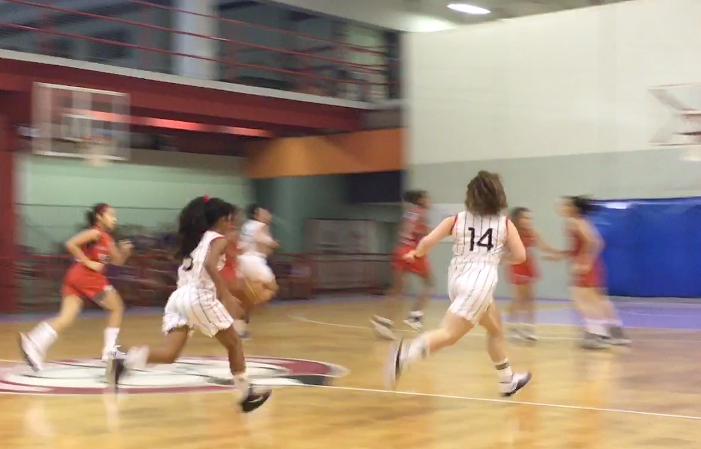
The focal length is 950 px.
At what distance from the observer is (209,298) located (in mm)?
6223

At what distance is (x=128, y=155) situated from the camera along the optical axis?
19.5m

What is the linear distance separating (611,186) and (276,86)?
778cm

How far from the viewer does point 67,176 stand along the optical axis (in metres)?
20.4

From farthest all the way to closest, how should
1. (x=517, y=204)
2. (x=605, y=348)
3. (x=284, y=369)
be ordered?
(x=517, y=204) > (x=605, y=348) > (x=284, y=369)

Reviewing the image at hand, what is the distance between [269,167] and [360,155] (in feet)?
8.27

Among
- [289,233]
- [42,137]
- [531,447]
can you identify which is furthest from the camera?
[289,233]

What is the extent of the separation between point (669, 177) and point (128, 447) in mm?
14737

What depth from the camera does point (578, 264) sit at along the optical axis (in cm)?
1023

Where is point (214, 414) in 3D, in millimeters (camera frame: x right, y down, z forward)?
(-914, 1279, 6379)

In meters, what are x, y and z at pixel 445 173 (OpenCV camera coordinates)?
(2.11, -1.12, 20.91)

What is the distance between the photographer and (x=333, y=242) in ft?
80.2

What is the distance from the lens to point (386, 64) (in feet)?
79.6

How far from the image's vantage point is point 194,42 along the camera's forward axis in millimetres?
20141

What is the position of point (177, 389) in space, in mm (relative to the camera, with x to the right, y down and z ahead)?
(-1376, 1308, 7523)

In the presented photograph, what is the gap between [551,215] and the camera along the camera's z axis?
19562mm

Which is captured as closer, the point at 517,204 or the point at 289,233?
the point at 517,204

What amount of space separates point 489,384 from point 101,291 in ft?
12.0

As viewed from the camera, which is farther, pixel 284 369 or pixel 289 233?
pixel 289 233

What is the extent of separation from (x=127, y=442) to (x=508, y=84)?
15.9 metres

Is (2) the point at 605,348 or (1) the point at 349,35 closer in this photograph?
(2) the point at 605,348

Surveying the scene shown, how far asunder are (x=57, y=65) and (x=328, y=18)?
32.3ft

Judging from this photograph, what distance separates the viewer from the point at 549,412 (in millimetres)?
6344
